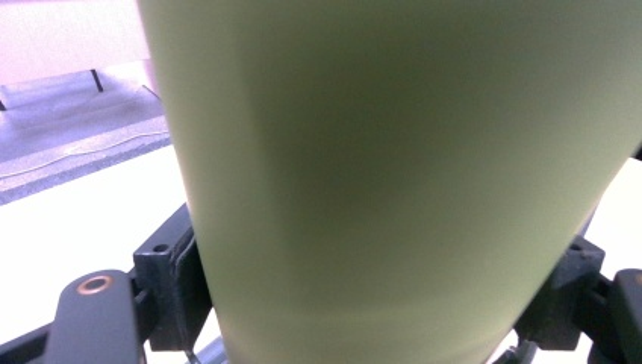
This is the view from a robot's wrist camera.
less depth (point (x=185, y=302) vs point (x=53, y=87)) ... point (x=185, y=302)
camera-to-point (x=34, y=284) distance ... 7.8 inches
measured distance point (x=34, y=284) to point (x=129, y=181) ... 4.1 inches
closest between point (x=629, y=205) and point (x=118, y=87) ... point (x=629, y=205)
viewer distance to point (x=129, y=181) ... 11.0 inches
